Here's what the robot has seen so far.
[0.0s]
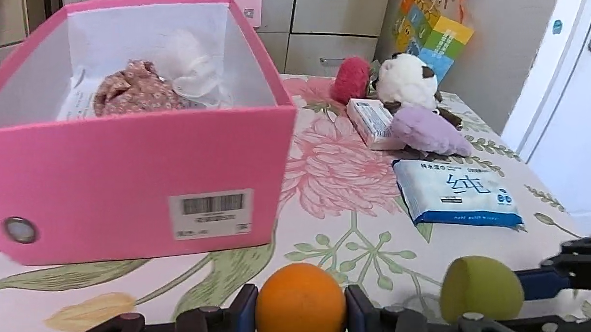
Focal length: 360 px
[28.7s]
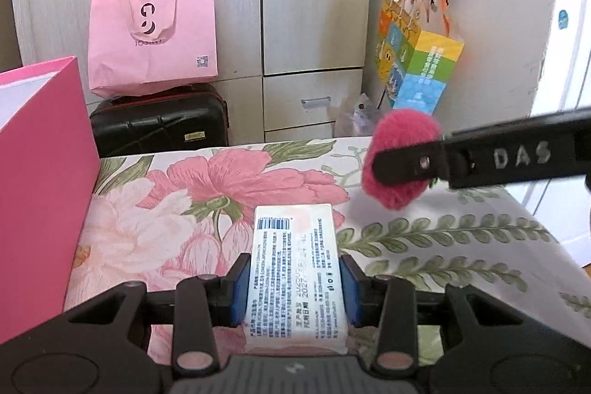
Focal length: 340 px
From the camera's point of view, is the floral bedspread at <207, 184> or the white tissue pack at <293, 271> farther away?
The more distant is the floral bedspread.
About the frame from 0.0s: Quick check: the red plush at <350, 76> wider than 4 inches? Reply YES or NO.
NO
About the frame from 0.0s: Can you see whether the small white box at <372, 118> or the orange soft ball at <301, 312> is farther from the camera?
The small white box, by depth.
